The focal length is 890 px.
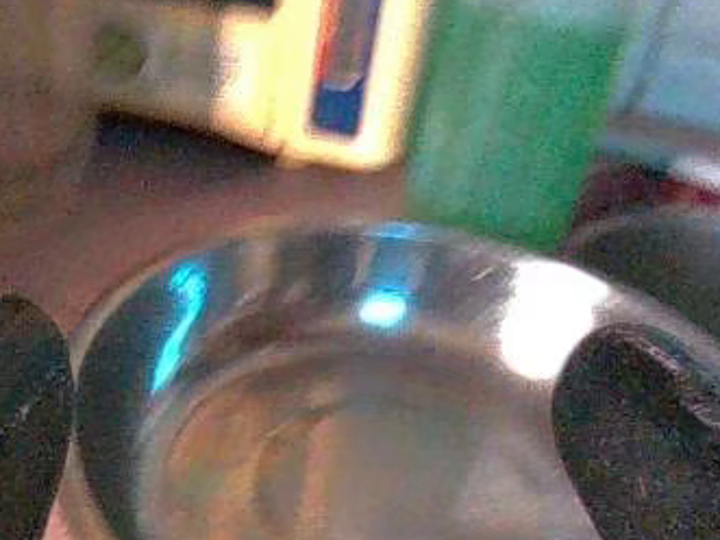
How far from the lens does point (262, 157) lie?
0.338m

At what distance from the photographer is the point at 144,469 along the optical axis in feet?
0.640

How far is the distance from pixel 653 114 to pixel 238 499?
351 mm

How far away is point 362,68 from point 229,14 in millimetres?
48

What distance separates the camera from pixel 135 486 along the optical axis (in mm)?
189

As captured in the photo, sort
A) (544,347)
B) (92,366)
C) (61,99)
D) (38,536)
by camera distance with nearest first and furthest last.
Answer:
(38,536) < (92,366) < (544,347) < (61,99)

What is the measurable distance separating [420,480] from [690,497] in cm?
14.2

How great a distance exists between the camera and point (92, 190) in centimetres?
30.4

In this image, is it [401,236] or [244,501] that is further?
[401,236]

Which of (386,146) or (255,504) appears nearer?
(255,504)

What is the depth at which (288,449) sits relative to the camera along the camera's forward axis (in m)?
0.217

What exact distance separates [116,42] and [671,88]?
0.957ft

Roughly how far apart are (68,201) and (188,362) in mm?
100

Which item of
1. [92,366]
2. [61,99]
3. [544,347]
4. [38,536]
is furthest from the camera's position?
[61,99]

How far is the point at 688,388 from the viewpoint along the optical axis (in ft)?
0.280

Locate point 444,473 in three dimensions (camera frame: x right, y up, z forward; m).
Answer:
(0.021, -0.051, 0.221)

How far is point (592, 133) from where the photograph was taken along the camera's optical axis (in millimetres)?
311

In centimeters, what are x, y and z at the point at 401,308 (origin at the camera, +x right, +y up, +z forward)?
(1.1, -1.1, 24.8)

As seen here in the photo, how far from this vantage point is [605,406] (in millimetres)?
98

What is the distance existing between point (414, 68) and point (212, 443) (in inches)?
5.85

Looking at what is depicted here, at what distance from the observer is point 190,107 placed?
1.027 ft

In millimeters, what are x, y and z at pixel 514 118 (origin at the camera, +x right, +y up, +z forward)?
(49, 48, 293)

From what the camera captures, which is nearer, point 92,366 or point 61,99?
point 92,366
